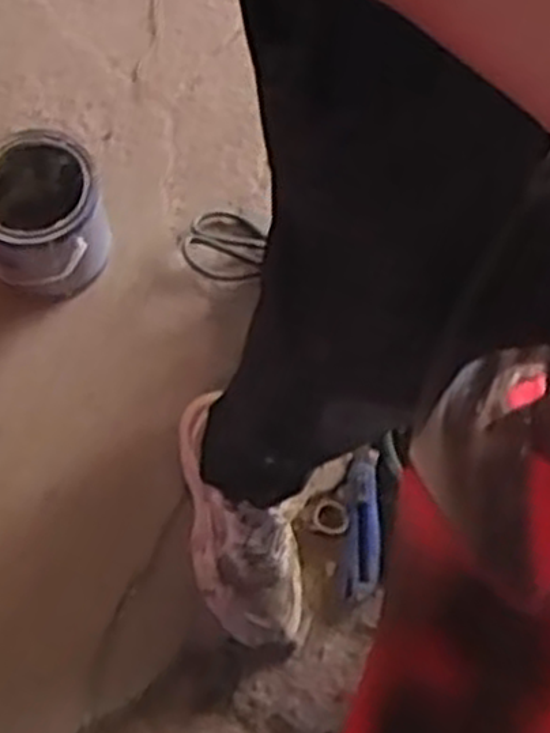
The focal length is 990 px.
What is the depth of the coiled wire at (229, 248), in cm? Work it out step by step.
Edges: (178, 245), (266, 245)
True span ≈ 11.2 cm
Apparent span = 266 - 178 = 88 px
Depth = focal length * true span / apparent span = 990 * 11.2 / 88 = 126.0 cm
